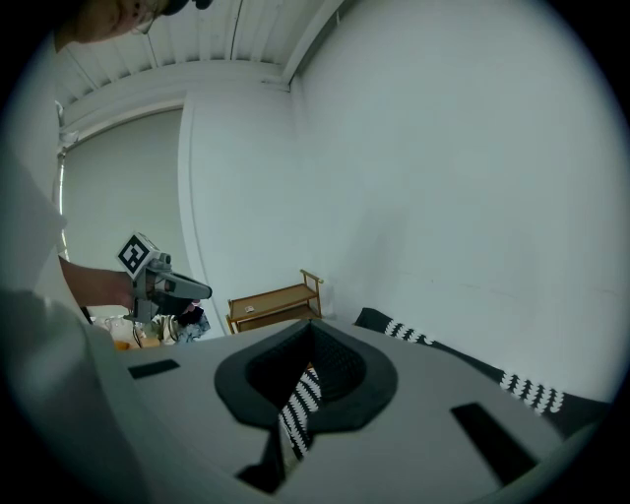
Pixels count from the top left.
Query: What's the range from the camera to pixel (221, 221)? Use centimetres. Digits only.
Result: 125
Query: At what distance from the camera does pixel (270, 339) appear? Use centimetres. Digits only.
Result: 7
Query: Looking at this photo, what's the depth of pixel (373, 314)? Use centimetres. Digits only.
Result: 79
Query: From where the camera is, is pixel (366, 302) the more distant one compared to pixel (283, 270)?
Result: no
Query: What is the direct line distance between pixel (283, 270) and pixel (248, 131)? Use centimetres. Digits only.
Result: 145
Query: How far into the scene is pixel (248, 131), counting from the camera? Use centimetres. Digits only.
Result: 116
